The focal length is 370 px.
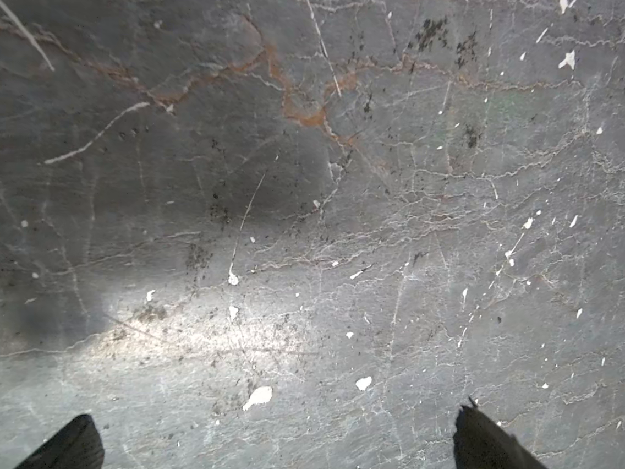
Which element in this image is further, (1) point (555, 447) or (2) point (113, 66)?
(1) point (555, 447)

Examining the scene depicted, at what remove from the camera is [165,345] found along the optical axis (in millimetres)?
125

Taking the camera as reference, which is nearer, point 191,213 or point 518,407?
point 191,213

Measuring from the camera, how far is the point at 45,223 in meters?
0.100

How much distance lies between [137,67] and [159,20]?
14mm

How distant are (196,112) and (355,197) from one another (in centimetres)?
6.7

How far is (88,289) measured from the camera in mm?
109

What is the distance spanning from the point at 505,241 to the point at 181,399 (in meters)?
0.165

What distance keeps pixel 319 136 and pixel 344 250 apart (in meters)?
0.043

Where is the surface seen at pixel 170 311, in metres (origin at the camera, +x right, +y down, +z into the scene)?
(-0.049, 0.025, 0.123)

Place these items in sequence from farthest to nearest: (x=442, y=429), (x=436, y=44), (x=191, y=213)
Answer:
(x=442, y=429)
(x=436, y=44)
(x=191, y=213)

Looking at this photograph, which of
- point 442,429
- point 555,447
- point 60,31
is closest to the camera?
point 60,31

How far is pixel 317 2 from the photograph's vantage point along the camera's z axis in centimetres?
12.3

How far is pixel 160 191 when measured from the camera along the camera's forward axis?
0.113m

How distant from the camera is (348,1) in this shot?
5.02 inches

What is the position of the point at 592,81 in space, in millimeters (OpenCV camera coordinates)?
(136, -70, 195)

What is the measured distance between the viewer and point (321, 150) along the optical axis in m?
0.135

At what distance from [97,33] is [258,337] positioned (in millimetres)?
106

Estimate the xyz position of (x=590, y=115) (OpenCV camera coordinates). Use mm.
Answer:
(138, -56, 200)

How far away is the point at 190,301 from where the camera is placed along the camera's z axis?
12.5cm

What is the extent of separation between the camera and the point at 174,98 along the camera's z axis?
0.109 metres

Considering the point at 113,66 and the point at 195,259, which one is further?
the point at 195,259

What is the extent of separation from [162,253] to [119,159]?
0.099 ft
